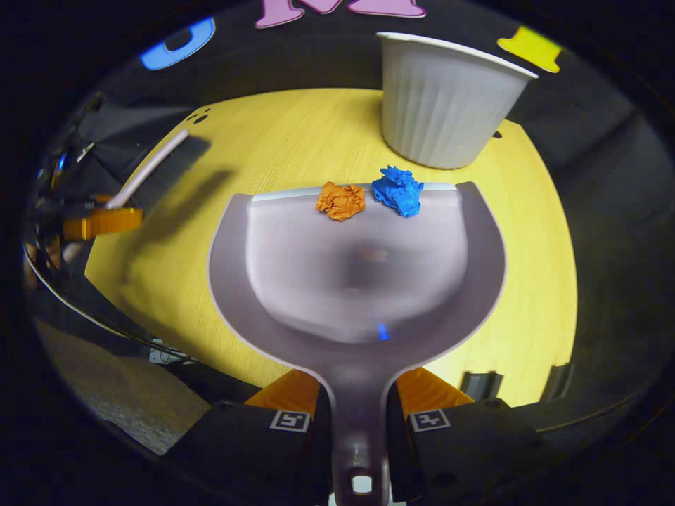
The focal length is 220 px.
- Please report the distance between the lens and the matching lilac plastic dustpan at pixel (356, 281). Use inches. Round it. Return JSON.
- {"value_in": 7}
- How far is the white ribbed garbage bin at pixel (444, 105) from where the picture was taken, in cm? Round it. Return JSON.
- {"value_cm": 16}
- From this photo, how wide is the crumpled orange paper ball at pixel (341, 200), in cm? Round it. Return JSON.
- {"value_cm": 4}
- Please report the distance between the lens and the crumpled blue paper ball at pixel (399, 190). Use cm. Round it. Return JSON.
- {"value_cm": 17}
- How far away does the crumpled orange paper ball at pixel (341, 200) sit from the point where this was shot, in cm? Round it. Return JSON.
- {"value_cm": 18}
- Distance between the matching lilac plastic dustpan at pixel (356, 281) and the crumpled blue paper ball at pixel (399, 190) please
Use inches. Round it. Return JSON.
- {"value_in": 3}
